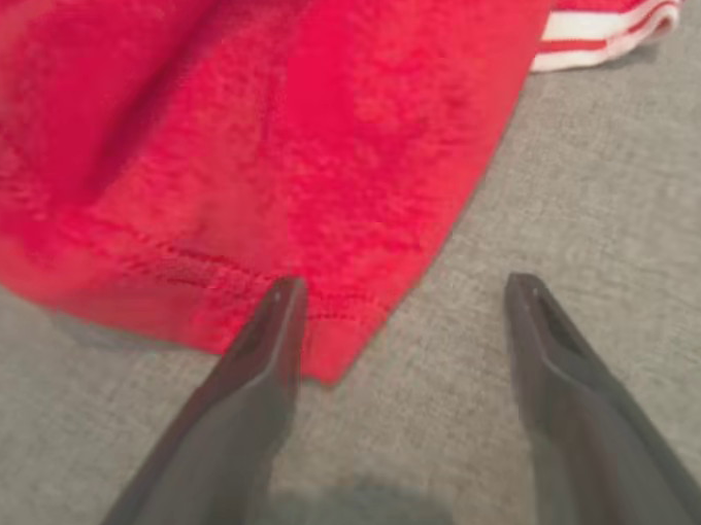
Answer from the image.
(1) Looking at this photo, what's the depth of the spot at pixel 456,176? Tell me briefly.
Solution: Roughly 4.1 in.
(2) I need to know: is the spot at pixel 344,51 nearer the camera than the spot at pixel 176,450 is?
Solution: no
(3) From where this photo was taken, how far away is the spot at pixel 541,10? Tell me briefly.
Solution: About 3.9 in from the camera.
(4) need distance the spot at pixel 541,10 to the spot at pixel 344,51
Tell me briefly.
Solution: About 1.7 in apart.
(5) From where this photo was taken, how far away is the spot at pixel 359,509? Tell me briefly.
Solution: Maybe 3.3 in.
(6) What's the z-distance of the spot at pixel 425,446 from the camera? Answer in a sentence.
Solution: The spot at pixel 425,446 sits about 3.5 in away.
